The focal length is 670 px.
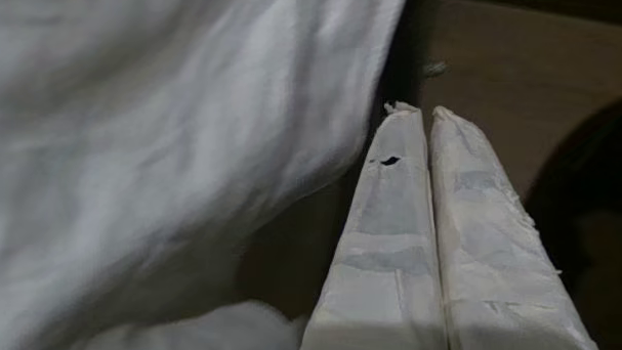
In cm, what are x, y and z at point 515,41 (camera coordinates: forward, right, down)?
(80.9, 25.5, -16.6)

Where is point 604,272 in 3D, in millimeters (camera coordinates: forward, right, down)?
(694, 315, 105)

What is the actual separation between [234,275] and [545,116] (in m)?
0.624

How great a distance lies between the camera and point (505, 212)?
3.92 inches

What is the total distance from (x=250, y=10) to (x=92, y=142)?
6.4 centimetres

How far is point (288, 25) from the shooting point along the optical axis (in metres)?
0.201

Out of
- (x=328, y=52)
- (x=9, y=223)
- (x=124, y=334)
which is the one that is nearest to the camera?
(x=9, y=223)

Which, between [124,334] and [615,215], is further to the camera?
[615,215]

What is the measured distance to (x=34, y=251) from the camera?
140 mm

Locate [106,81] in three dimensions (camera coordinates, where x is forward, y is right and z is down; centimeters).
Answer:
(15.5, -4.6, -2.1)

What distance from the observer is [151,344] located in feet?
0.592

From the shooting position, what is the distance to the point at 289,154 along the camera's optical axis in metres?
0.196

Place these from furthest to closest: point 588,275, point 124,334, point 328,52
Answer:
point 588,275, point 328,52, point 124,334

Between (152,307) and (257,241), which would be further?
(257,241)

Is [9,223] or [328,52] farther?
[328,52]

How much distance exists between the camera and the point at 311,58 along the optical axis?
0.681ft

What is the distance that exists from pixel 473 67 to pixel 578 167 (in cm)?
17.8

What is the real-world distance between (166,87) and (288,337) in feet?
0.382

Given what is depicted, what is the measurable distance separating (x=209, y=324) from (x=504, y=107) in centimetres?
64.4

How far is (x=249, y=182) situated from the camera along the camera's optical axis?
18.3 centimetres

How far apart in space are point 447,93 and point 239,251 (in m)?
0.611

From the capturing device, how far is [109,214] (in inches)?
6.01

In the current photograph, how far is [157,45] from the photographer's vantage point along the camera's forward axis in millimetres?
167
